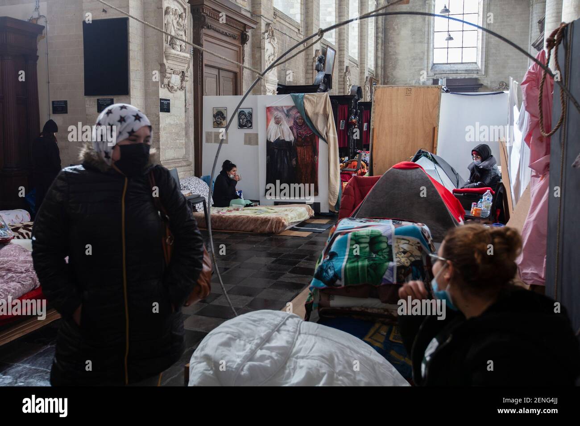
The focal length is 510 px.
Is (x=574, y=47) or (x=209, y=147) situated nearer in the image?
(x=574, y=47)

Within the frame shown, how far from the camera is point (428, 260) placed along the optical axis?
9.40ft

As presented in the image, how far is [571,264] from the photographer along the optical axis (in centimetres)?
265

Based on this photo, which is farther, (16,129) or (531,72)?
(16,129)

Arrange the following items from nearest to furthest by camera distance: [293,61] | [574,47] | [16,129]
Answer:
[574,47] < [16,129] < [293,61]

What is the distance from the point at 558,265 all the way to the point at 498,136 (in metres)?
8.16

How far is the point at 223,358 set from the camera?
2092mm

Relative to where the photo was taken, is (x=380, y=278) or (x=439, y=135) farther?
(x=439, y=135)

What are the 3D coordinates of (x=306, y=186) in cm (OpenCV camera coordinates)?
(31, -50, 952)

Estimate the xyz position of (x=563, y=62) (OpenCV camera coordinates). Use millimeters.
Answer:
(1432, -790, 2691)

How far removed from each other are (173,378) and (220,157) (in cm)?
731

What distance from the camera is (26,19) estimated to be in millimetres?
8500

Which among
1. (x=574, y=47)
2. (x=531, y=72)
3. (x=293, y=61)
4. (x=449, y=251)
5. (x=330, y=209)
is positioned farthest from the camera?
(x=293, y=61)

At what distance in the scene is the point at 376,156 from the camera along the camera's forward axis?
7438 millimetres

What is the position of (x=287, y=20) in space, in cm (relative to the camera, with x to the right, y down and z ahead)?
(-8, -538, 1438)

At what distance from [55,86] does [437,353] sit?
342 inches

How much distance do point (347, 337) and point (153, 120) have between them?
685 cm

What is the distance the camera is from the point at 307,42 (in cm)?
1516

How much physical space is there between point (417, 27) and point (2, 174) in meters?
22.8

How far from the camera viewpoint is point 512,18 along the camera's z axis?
79.4 feet

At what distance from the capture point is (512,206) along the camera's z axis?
17.5 feet

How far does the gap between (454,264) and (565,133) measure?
1.75 meters

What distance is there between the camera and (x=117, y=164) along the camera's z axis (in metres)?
1.93
